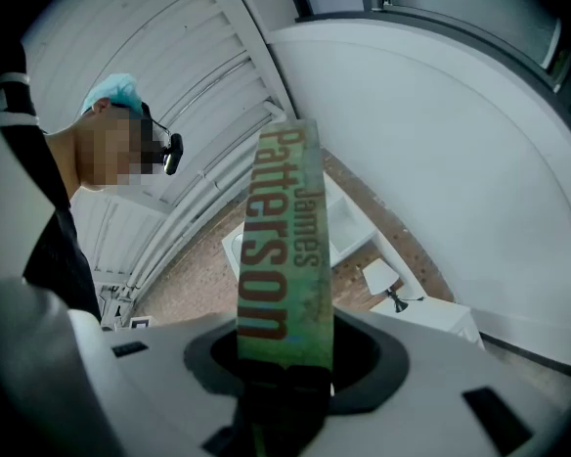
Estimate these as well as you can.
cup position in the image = not found
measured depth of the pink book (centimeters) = pink book not found
